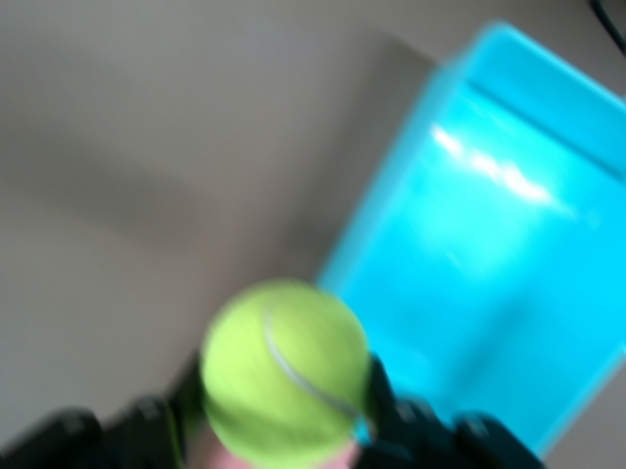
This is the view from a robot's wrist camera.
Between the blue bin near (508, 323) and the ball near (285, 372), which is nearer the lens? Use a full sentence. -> In the comparison between the ball near (285, 372) and the blue bin near (508, 323), the closer to the camera is the ball.
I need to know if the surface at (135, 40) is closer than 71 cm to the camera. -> yes
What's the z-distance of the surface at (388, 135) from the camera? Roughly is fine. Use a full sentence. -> The camera sees the surface at (388, 135) at a depth of 33 cm.
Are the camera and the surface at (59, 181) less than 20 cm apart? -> no
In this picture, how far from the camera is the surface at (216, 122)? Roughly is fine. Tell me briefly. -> The scene depth at the surface at (216, 122) is 32 cm.
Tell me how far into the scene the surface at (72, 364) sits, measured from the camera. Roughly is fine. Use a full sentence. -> The surface at (72, 364) lies at roughly 37 cm from the camera.
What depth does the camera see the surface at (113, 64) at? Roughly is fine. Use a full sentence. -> The camera is separated from the surface at (113, 64) by 30 cm.
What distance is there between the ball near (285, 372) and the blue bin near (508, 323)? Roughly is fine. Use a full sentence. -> The ball near (285, 372) and the blue bin near (508, 323) sit about 34 cm from each other.
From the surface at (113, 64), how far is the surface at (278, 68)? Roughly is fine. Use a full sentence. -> The surface at (113, 64) and the surface at (278, 68) are 13 cm apart.
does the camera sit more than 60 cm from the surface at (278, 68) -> no
